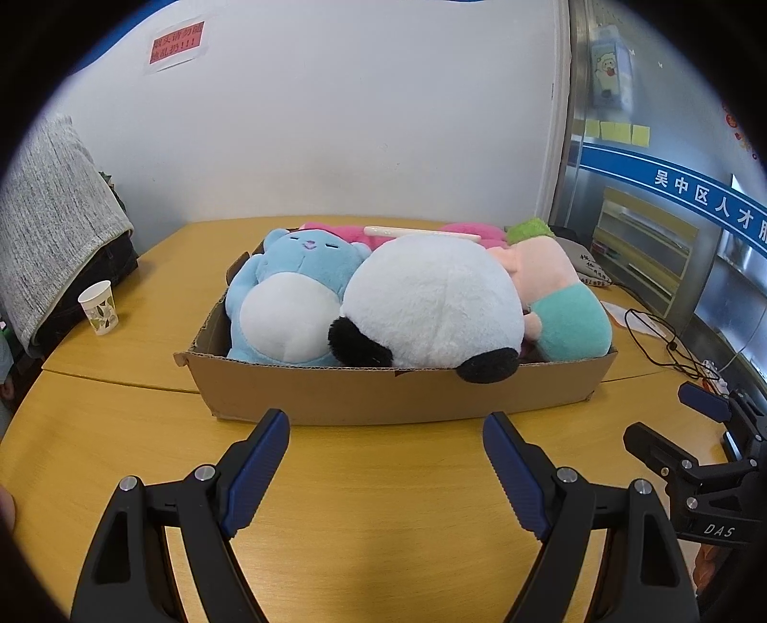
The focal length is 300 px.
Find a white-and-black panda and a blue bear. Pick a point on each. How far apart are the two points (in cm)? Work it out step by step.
White-and-black panda: at (427, 301), depth ≈ 20.4 cm
Blue bear: at (286, 295), depth ≈ 24.3 cm
Difference in the image plane ≈ 11.5 cm
Depth difference = 24.3 - 20.4 = 3.9 cm
Distance = sqrt(difference in the image plane^2 + depth difference^2) = sqrt(11.5^2 + 3.9^2) = 12.1 cm
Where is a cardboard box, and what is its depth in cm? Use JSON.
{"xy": [342, 397], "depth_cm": 22.6}
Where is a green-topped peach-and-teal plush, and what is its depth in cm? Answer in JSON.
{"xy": [568, 323], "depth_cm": 25.5}
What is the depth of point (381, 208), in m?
0.910
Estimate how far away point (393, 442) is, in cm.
25.2
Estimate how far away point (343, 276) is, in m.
0.279
